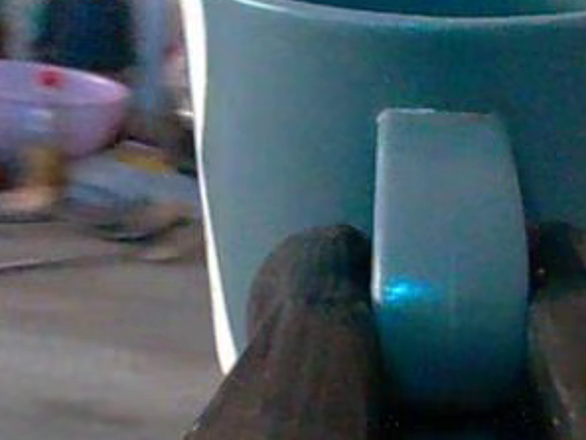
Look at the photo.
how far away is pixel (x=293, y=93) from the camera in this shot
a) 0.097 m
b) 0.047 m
a)
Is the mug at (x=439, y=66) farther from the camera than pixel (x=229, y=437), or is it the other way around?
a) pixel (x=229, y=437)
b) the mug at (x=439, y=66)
b)
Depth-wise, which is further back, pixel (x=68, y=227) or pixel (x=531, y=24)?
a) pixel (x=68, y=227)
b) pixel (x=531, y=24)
a)
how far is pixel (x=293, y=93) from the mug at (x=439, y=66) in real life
0.019 m
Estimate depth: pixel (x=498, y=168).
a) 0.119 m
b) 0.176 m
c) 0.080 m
c)
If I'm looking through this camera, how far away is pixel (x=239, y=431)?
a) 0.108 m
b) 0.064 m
b)
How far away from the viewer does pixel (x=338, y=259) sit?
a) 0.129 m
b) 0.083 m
b)
